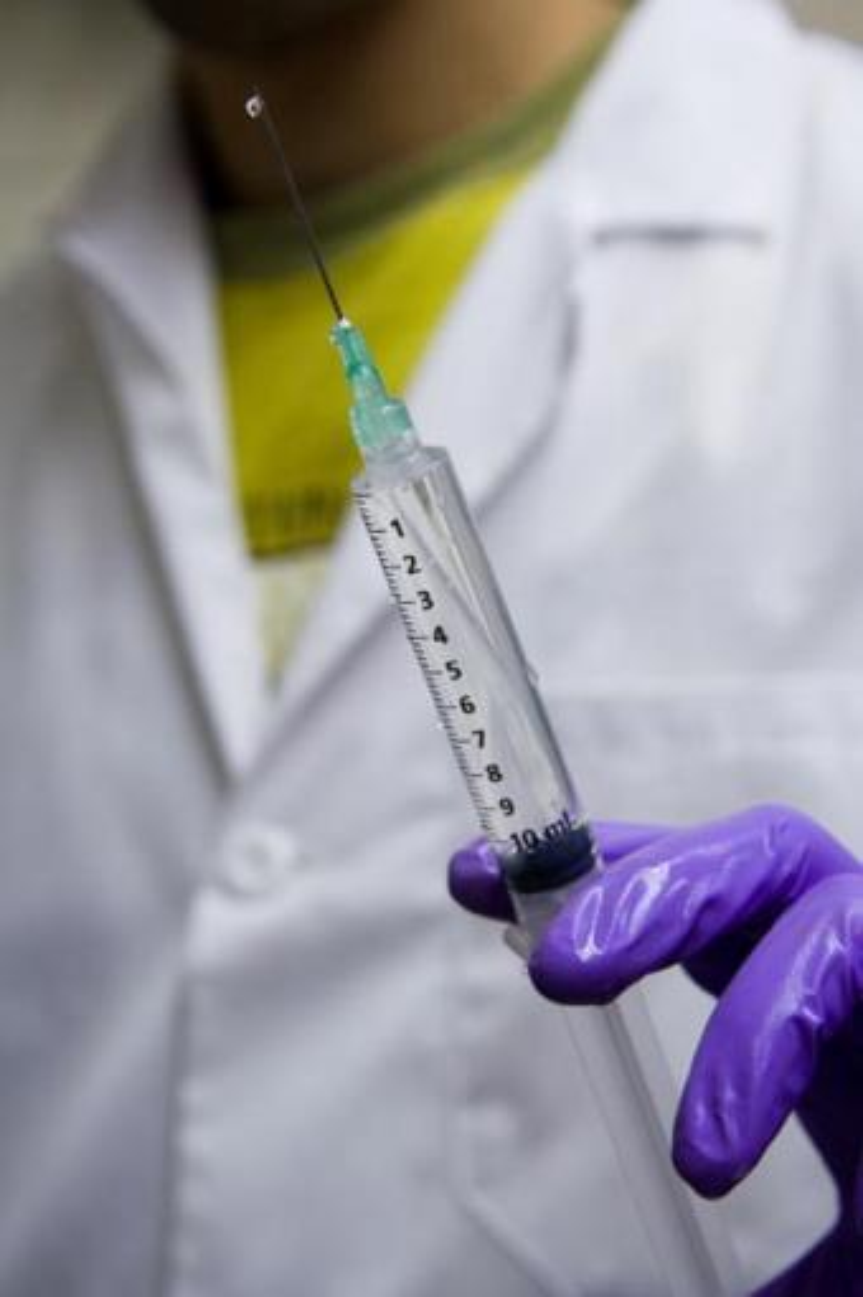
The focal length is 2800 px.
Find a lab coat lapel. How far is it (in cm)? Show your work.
Position in the image: (173, 404)
Edges: (123, 135), (239, 770)
Span in the image = √((239 - 123)² + (770 - 135)²) = 646 px
Actual span ≈ 16.5 cm
Distance = focal length × actual span / span in the image = 2800 × 16.5 / 646 = 71.5 cm
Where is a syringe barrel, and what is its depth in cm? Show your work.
Position in the image: (478, 676)
Edges: (402, 458), (544, 920)
Span in the image = √((544 - 402)² + (920 - 458)²) = 483 px
Actual span ≈ 8.0 cm
Distance = focal length × actual span / span in the image = 2800 × 8.0 / 483 = 46.4 cm
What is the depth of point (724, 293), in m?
0.657
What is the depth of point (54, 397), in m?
0.735
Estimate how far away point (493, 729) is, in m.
0.468
